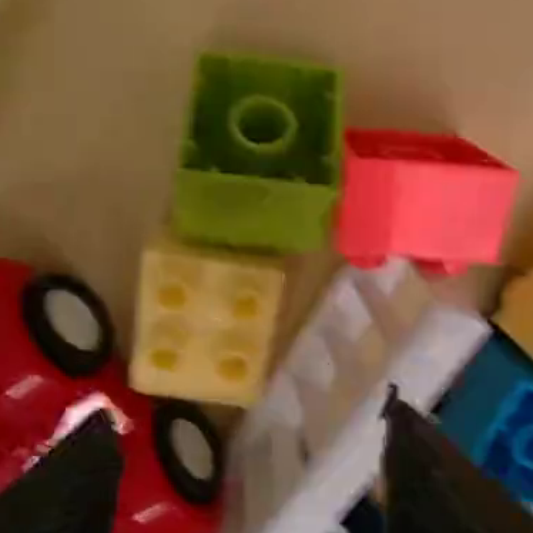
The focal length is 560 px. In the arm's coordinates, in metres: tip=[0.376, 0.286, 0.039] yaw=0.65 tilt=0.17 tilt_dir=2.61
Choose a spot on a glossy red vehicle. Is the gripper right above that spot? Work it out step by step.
Glossy red vehicle: pixel (94, 399)
Going straight down, the gripper lands at: (261, 335)
Error right in the picture ≈ -0.040 m
Error up in the picture ≈ -0.016 m
Picture right, in the arm's axes = (cos(yaw), sin(yaw)) = (cos(0.65), sin(0.65)) = (0.796, 0.605)
Picture up, in the arm's axes = (-sin(yaw), cos(yaw)) = (-0.605, 0.796)
Move = error right × picture right + error up × picture up = -0.040 × (0.796, 0.605) + (-0.016) × (-0.605, 0.796) = (-0.022, -0.037) m
New position = tip + move = (0.376, 0.286) + (-0.022, -0.037) = (0.354, 0.249) m
Length of the move = √((-0.022)² + (-0.037)²) = 0.043 m
Lined up (within 0.02 m)? 0.043 ≥ 0.02, so no
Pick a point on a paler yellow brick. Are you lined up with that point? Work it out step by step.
Paler yellow brick: pixel (208, 321)
Going straight down, the gripper lands at: (261, 335)
Error right in the picture ≈ -0.013 m
Error up in the picture ≈ 0.003 m
Picture right, in the arm's axes = (cos(yaw), sin(yaw)) = (cos(0.65), sin(0.65)) = (0.796, 0.605)
Picture up, in the arm's axes = (-sin(yaw), cos(yaw)) = (-0.605, 0.796)
Move = error right × picture right + error up × picture up = -0.013 × (0.796, 0.605) + 0.003 × (-0.605, 0.796) = (-0.012, -0.005) m
New position = tip + move = (0.376, 0.286) + (-0.012, -0.005) = (0.364, 0.281) m
Length of the move = √((-0.012)² + (-0.005)²) = 0.013 m
Lined up (within 0.02 m)? 0.013 < 0.02, so yes
